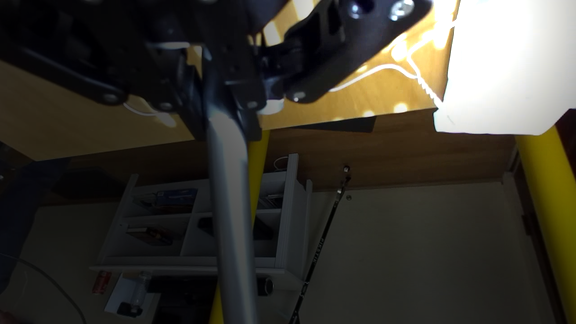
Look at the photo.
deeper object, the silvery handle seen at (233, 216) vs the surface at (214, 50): The silvery handle seen at (233, 216).
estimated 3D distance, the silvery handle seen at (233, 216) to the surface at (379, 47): 0.093 m.
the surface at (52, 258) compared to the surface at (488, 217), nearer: The surface at (488, 217).
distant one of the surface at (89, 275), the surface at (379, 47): The surface at (89, 275).
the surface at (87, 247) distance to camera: 2.418 m.
